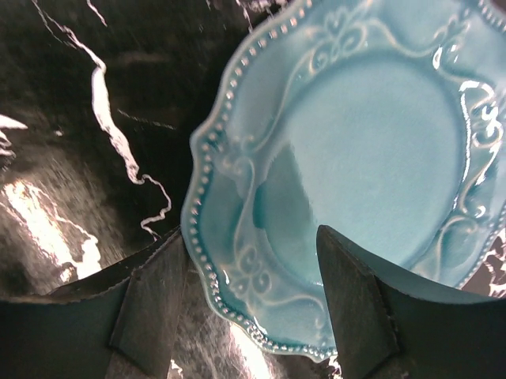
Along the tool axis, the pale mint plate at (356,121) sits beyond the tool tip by 40 mm.
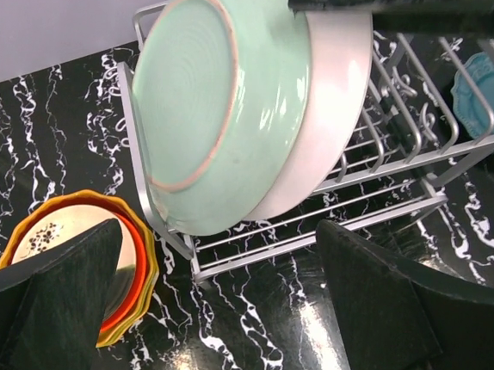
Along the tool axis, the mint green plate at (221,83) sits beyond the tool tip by 93 mm.
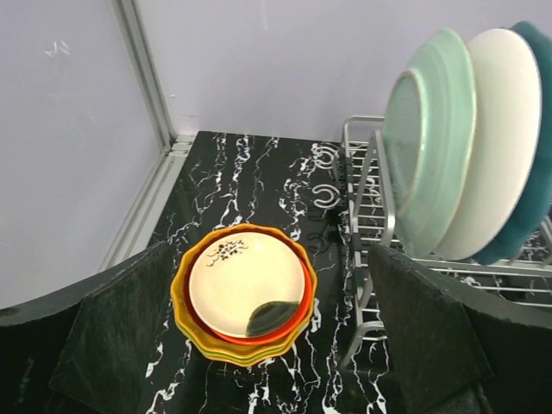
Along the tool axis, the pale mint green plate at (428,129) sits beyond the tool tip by 133 mm.
